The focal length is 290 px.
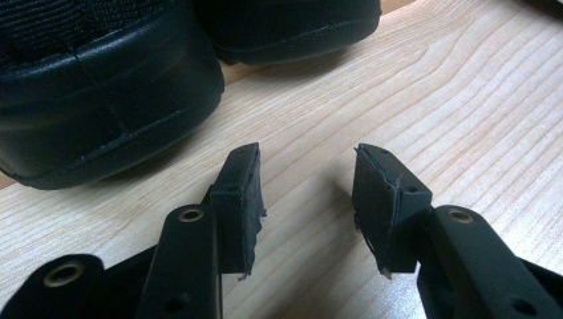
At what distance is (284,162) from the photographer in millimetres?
118

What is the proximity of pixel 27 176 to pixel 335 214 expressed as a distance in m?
0.098

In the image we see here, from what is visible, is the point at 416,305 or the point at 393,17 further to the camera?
the point at 393,17

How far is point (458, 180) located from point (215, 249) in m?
0.101

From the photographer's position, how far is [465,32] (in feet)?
0.523

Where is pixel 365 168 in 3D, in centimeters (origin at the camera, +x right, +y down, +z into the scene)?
(2.5, 0.2, 8.5)

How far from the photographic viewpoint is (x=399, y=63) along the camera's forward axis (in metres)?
0.147

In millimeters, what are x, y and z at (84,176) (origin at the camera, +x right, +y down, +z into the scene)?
(-59, 5, 85)

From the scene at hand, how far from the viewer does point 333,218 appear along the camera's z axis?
0.106 metres

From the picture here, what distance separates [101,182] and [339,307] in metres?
0.099

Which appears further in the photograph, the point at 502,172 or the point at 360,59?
the point at 360,59

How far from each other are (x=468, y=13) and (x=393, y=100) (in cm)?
8.8

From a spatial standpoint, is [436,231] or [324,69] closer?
[436,231]

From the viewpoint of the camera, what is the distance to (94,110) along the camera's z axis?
0.074 metres

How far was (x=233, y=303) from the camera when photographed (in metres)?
0.092

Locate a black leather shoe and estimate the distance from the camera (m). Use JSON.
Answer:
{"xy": [100, 100], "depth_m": 0.074}

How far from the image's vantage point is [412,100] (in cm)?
13.5

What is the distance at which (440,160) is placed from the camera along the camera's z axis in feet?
0.389
